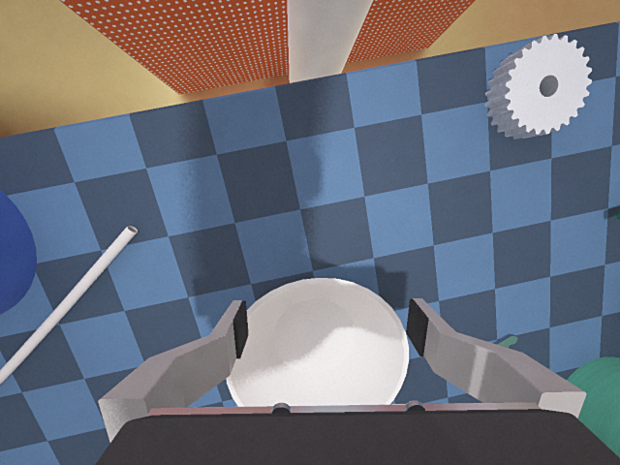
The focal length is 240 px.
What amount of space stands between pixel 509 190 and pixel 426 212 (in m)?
0.06

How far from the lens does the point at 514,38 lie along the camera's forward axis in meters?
0.96

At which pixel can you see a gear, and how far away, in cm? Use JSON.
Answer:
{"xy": [521, 87], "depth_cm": 13.8}

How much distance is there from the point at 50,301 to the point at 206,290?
9.9 cm

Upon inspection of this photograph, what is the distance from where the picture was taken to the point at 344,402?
167 mm

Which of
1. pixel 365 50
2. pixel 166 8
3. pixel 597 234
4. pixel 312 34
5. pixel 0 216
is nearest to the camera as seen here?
pixel 0 216

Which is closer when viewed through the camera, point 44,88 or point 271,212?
point 271,212

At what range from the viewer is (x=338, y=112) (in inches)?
5.84

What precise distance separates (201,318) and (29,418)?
0.471ft

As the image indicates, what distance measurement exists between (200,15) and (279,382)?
2.422 ft

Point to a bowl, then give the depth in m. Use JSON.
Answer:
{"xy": [321, 348], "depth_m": 0.174}

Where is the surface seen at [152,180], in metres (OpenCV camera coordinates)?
(-0.095, -0.031, 0.148)

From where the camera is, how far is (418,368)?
188mm

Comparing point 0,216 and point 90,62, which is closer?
point 0,216

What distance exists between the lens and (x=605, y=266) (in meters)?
0.18

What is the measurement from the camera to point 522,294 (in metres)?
0.18

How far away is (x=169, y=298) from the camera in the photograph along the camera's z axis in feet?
0.54

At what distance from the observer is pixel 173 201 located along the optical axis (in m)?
0.15

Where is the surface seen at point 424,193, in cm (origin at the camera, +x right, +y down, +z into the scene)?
(7.6, -2.6, 16.2)
